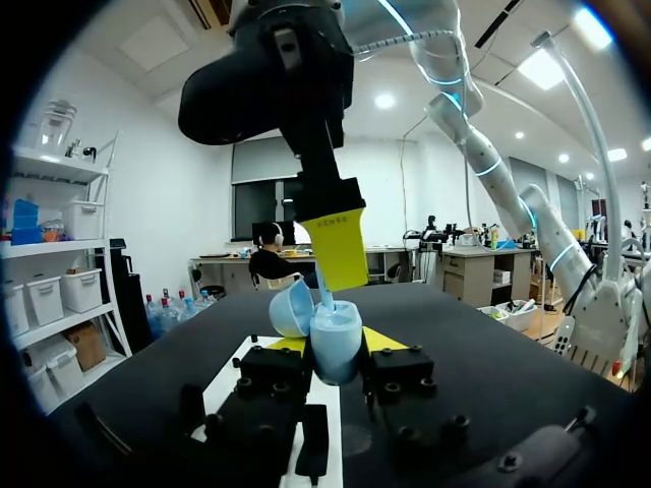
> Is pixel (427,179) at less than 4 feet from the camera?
nope
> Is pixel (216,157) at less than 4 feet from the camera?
nope
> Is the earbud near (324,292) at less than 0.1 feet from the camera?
nope
